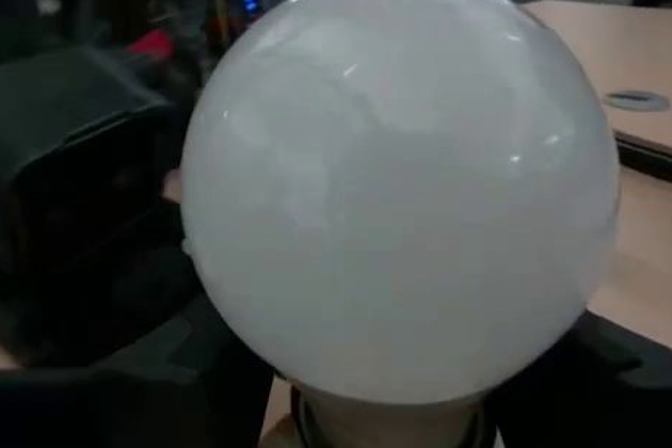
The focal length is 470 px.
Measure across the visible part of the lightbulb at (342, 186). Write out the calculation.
Physical size ≈ 5.7 cm
Edge pixels: (182, 186), (617, 186)
Size in the image = 617 - 182 = 435 px
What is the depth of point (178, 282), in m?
0.157
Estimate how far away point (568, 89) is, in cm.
5.9
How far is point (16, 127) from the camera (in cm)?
10.6
